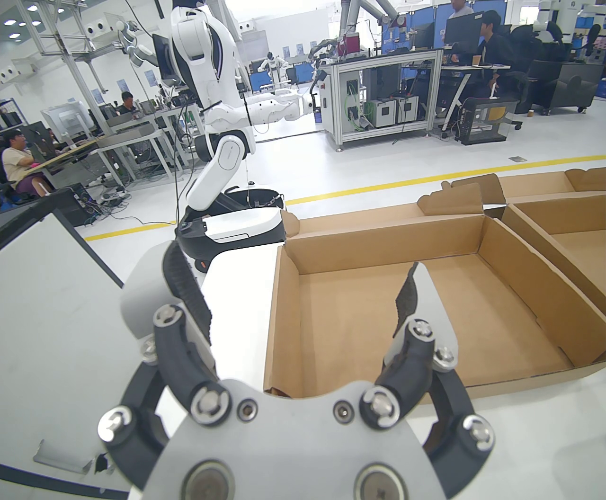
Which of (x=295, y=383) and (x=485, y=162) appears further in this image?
(x=485, y=162)

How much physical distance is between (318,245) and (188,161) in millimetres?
3974

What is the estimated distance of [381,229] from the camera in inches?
13.80

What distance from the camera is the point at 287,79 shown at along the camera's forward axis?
14.724 feet

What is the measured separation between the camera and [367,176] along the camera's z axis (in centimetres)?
226.1

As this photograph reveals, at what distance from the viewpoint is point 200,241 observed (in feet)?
4.307

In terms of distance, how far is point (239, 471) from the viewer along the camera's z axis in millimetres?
48

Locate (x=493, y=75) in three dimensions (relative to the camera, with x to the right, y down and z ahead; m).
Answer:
(2.227, -1.996, 2.299)

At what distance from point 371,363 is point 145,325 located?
24.3cm

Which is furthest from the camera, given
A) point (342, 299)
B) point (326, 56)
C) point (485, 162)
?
point (326, 56)

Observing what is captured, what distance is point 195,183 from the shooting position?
1342 mm

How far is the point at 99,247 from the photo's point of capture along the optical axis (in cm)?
215.8

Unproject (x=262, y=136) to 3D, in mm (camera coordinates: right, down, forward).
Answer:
(-582, -2103, 4017)

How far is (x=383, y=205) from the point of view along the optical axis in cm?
184.2

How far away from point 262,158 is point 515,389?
342.6 centimetres

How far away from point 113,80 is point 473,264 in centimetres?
646.2

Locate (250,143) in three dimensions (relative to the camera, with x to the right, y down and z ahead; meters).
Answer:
(-0.251, -0.607, 1.242)

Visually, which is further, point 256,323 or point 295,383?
point 256,323

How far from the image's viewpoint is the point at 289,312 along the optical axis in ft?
0.924

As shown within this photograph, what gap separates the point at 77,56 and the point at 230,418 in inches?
214.67

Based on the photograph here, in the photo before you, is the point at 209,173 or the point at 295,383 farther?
the point at 209,173

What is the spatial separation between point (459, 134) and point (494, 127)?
40.5cm

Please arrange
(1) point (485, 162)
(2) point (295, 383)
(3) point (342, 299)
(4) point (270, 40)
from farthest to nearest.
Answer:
(4) point (270, 40) → (1) point (485, 162) → (3) point (342, 299) → (2) point (295, 383)
